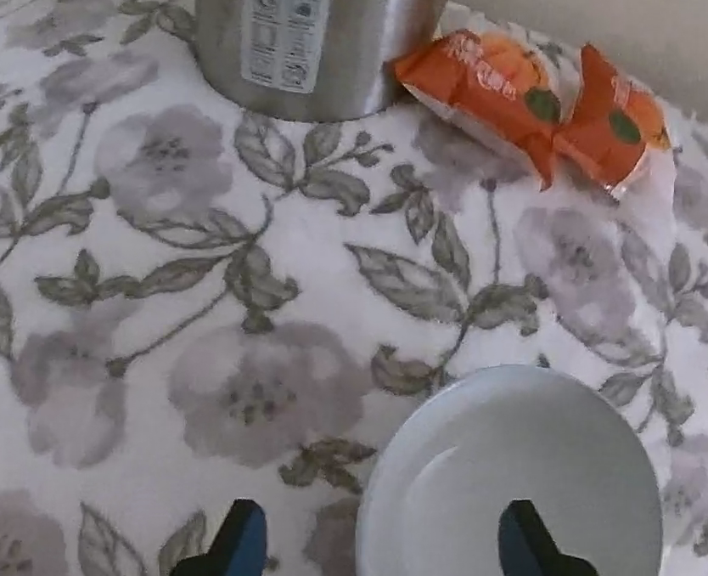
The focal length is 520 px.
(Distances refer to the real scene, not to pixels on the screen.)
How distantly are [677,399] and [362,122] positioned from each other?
0.22 metres

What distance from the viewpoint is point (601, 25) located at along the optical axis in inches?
13.38

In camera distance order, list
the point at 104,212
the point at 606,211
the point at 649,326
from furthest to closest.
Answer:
the point at 606,211
the point at 649,326
the point at 104,212

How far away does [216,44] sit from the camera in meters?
0.23

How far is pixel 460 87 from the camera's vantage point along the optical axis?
0.24 meters

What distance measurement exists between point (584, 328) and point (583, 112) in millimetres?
116

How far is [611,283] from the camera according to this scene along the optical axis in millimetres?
252

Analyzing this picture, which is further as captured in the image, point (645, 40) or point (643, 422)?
point (645, 40)

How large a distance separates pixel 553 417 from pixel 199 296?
0.486ft

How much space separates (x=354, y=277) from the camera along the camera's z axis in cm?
22.7

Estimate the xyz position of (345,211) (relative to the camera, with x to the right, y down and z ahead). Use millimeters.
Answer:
(-4, -36, 239)

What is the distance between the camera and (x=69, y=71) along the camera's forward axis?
252mm

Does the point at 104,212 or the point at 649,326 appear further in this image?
the point at 649,326

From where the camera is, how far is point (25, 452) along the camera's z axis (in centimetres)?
17.3

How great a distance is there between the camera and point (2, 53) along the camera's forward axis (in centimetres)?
25.3

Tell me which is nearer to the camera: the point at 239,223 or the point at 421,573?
the point at 421,573

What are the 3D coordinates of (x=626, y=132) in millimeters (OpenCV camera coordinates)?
(142, -88, 243)

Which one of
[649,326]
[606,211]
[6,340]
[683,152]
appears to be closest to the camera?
[6,340]

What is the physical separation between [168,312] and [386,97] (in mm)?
154

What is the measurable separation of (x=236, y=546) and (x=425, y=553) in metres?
0.12

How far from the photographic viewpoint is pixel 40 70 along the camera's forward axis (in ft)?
0.82

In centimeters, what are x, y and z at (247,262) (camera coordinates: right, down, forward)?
(-4.6, -1.2, 22.1)

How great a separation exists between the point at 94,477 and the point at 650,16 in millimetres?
460
